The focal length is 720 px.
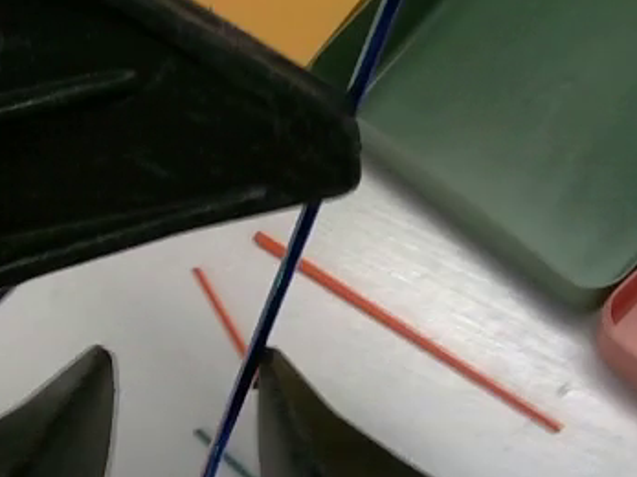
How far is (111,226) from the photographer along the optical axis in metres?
0.108

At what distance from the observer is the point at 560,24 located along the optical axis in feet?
1.375

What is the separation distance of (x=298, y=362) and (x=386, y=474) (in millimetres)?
315

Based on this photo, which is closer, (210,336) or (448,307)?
(448,307)

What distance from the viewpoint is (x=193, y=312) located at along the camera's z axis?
16.44 inches

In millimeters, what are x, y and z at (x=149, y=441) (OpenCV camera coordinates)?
(-97, 117, 399)

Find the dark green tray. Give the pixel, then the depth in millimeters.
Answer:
(564, 88), 407 millimeters

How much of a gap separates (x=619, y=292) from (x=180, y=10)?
261 millimetres

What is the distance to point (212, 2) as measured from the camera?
18.95 inches

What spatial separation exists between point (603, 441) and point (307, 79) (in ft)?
0.979

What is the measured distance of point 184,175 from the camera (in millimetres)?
108

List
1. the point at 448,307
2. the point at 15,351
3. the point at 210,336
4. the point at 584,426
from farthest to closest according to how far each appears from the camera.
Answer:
the point at 15,351, the point at 210,336, the point at 448,307, the point at 584,426

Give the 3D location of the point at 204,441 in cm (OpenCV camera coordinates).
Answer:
(-6.3, 11.3, 39.2)

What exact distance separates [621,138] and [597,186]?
28mm

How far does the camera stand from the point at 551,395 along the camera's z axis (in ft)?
1.185

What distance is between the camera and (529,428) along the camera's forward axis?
35.9cm

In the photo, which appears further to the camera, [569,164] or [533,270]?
[569,164]

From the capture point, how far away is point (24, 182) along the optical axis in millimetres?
105
